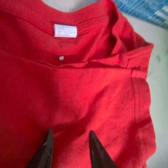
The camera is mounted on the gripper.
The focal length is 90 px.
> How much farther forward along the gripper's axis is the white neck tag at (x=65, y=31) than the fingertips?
6.0 cm
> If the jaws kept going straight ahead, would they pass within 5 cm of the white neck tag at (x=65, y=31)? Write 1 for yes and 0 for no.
0
